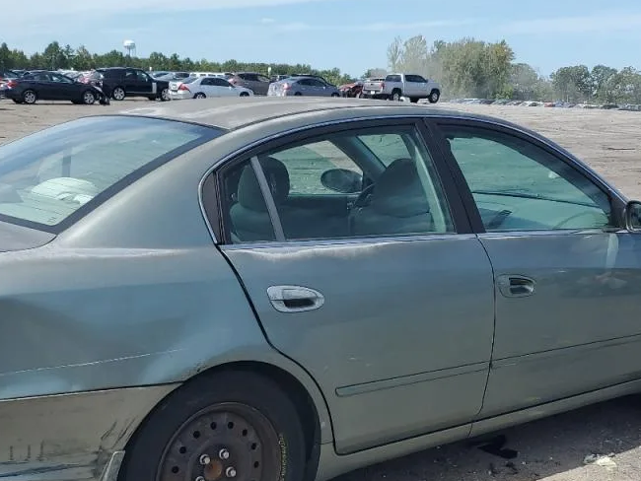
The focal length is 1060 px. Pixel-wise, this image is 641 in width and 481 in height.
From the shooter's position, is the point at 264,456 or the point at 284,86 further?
the point at 284,86

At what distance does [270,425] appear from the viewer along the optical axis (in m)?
3.68

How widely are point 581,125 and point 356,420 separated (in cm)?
3331

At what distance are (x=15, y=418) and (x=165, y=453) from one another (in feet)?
1.81

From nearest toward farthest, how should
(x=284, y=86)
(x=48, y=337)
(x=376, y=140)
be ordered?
(x=48, y=337)
(x=376, y=140)
(x=284, y=86)

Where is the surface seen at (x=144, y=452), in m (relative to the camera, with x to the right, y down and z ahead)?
(-0.57, 0.68, 3.34)

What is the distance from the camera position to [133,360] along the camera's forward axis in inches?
129

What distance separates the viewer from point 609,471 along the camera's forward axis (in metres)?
4.77

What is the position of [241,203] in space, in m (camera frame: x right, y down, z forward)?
(-0.29, -0.13, 3.80)

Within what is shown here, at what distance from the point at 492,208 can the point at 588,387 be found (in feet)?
3.19

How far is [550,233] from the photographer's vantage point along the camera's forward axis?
4686 mm

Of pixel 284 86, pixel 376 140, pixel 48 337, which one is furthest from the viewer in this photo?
pixel 284 86

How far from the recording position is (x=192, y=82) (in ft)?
159

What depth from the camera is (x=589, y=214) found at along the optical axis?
195 inches

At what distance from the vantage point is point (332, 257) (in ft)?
12.7

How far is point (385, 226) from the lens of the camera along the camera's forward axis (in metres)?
4.19

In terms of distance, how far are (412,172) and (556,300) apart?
832 millimetres

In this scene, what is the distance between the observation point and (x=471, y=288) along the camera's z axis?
4.23 metres

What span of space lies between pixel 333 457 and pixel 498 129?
1726mm

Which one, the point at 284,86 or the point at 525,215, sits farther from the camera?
the point at 284,86

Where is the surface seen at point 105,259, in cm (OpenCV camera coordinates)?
(-69, 6, 336)

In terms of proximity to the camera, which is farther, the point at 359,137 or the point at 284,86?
the point at 284,86

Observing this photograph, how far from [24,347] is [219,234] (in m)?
0.85
